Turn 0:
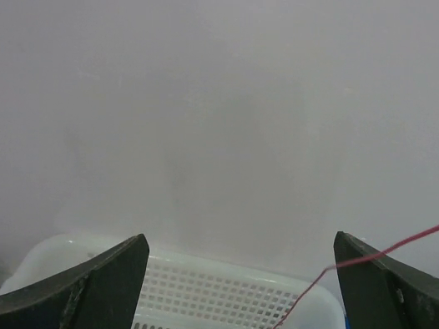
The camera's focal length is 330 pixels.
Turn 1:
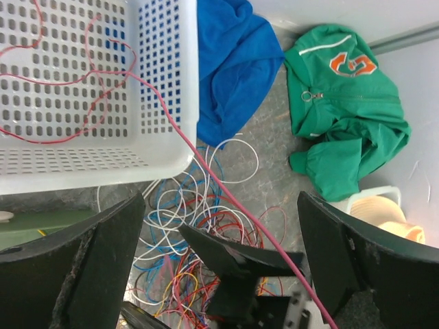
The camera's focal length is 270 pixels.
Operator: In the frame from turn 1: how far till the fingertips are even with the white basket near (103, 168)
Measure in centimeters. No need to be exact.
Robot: 9 centimeters
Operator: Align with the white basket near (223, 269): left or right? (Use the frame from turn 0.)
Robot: left
